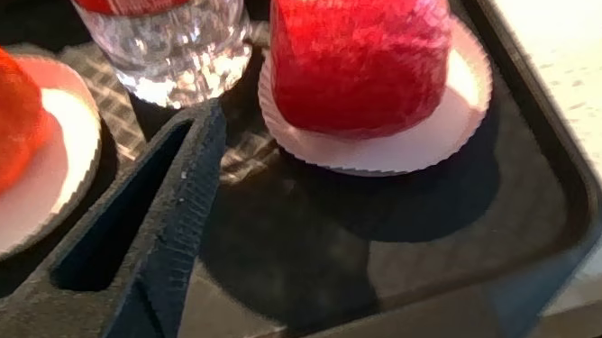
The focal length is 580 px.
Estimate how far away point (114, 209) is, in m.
0.092
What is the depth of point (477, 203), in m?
0.248
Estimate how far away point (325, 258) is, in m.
0.235
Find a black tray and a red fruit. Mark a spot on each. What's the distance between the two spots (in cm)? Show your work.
Black tray: at (377, 279), depth ≈ 23.0 cm
Red fruit: at (360, 12), depth ≈ 21.4 cm
Offset across the image ≈ 10.3 cm
Depth offset = 23.0 - 21.4 = 1.6 cm
Straight-line distance = √(offset across the image² + depth offset²) = √(10.3² + 1.6²) = 10.4 cm
